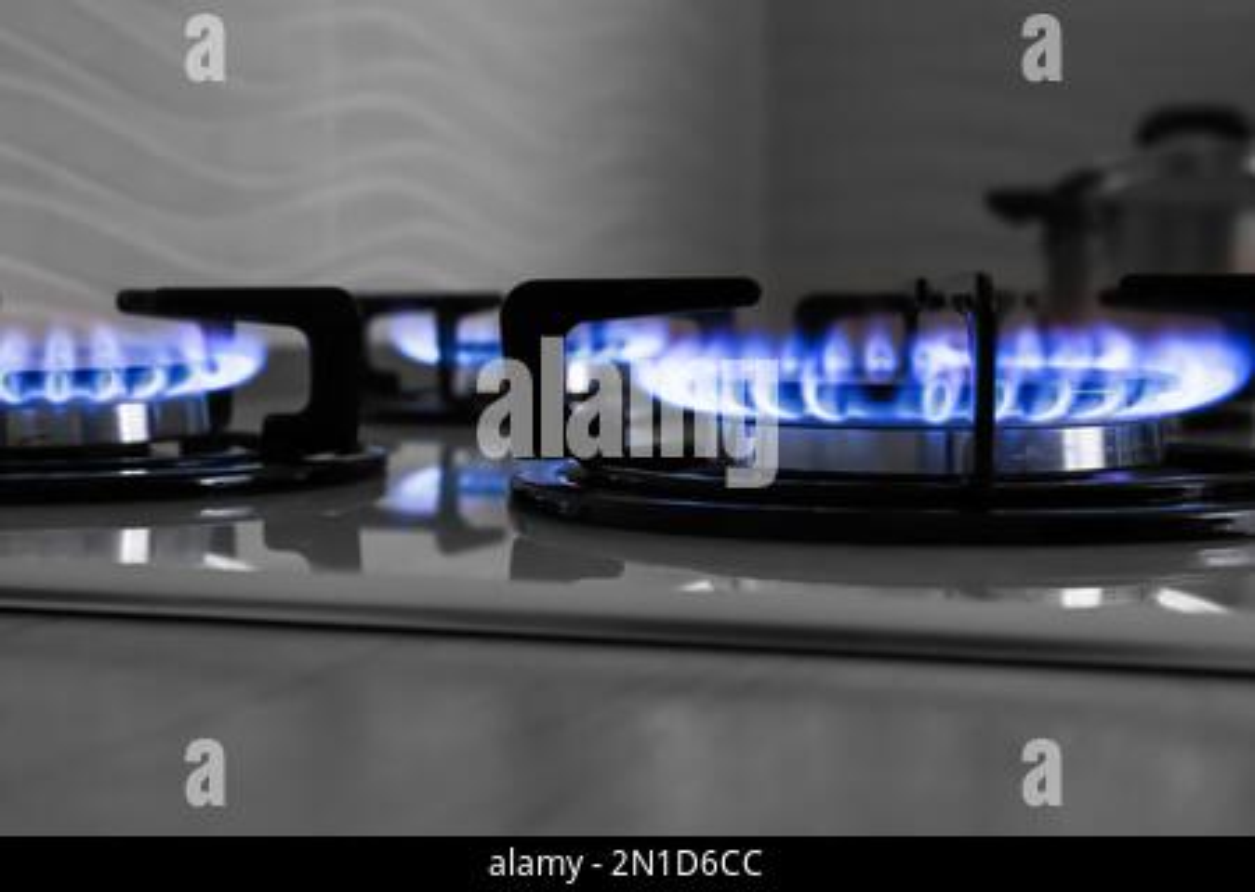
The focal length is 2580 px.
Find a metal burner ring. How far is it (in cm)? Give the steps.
Pixel: (960, 450)
Edge pixels: (782, 450), (1164, 447)
Span in pixels = sqrt((1164 - 782)**2 + (450 - 447)**2) = 382 px
Real span ~ 7.0 cm
Distance = focal length * real span / span in pixels = 2580 * 7.0 / 382 = 47.3 cm
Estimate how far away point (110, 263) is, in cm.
68.7
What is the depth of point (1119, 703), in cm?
38.2
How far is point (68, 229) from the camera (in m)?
0.669
